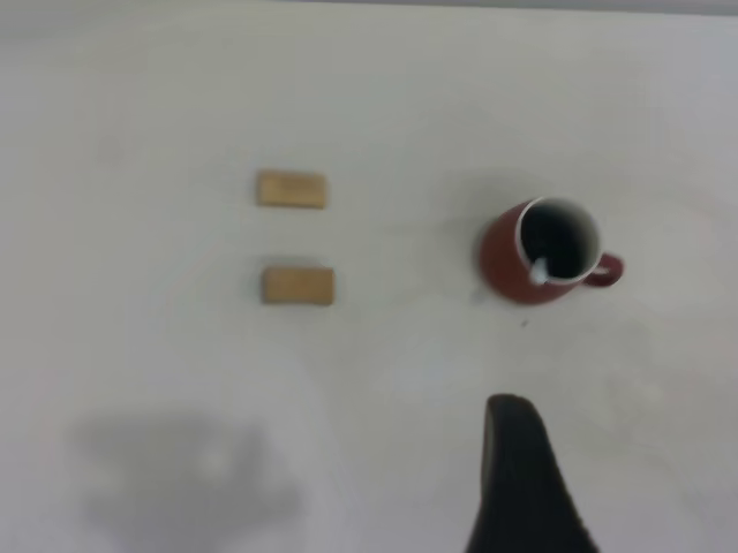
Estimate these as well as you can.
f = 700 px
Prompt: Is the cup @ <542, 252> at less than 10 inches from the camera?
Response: no

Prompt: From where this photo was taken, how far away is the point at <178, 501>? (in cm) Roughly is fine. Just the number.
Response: 58

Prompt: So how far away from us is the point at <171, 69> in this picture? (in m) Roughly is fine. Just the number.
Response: 0.66

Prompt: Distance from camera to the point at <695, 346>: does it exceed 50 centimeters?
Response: yes

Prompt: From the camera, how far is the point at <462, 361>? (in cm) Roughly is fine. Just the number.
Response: 66

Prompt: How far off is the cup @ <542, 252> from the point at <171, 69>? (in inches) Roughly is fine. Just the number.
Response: 15

